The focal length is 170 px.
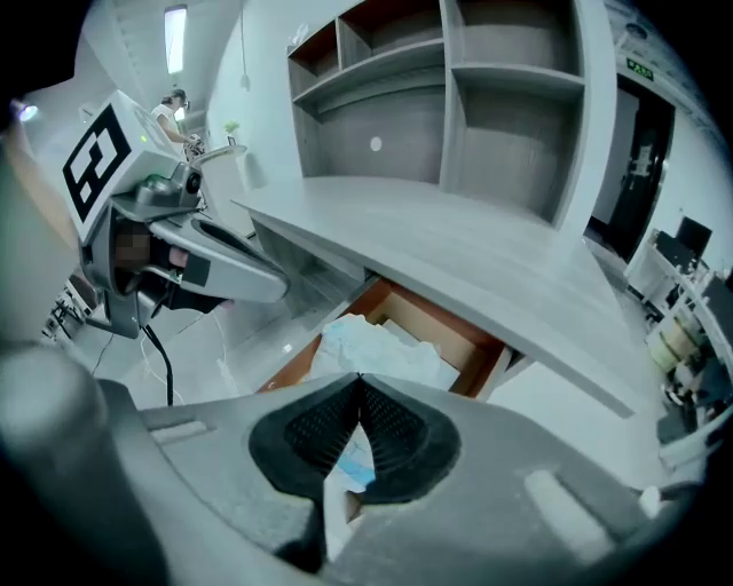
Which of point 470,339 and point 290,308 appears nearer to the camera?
point 470,339

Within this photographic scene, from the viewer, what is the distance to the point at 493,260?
13.1cm

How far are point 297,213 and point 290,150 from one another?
92.4 cm

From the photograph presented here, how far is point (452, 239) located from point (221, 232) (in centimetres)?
21.9

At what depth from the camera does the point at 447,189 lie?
0.34 meters

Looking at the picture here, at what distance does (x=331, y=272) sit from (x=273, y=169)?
0.97 metres

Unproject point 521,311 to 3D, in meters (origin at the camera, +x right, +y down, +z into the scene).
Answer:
(0.100, 0.013, 0.089)

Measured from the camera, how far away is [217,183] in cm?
96.8

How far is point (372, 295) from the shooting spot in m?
0.24

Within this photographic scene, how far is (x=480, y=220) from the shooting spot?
0.673ft

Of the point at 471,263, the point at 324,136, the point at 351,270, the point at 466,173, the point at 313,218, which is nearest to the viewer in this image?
the point at 471,263

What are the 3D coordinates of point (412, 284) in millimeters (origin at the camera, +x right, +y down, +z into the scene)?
(34, -5, 120)

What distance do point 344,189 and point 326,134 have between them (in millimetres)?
480

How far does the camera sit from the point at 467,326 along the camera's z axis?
0.20 metres

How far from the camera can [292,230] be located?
0.739ft

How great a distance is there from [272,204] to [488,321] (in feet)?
1.39

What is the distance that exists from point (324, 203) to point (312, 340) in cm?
23.1

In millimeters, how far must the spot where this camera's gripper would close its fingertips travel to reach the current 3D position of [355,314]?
130

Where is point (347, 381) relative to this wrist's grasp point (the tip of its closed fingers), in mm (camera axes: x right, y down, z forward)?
(-4, 1, -9)

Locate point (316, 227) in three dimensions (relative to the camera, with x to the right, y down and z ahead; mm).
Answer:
(-58, -78, 198)

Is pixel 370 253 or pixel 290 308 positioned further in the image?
pixel 290 308

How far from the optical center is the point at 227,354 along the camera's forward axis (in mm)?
821

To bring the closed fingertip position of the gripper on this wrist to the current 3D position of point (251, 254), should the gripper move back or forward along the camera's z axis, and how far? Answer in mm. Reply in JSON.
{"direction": "forward", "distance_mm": 24}

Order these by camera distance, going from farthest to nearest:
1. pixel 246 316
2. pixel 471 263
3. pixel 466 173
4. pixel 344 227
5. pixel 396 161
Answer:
pixel 246 316 → pixel 396 161 → pixel 466 173 → pixel 344 227 → pixel 471 263

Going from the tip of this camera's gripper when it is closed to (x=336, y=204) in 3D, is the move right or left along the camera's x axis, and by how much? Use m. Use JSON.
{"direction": "left", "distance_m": 0.042}

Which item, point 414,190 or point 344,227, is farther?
point 414,190

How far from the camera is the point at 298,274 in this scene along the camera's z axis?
2.791 ft
